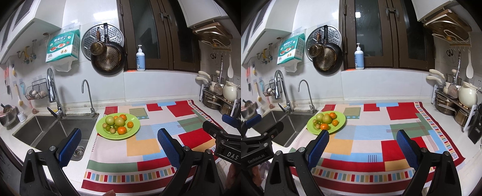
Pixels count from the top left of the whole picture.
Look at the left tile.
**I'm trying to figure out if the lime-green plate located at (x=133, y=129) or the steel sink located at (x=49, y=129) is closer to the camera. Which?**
lime-green plate

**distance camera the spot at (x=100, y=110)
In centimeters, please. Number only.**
67.2

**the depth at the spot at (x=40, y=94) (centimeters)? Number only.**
56.7

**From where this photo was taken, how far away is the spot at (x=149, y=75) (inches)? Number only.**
23.7

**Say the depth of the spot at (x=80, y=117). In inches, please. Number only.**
24.6

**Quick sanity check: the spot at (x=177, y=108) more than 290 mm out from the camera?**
yep

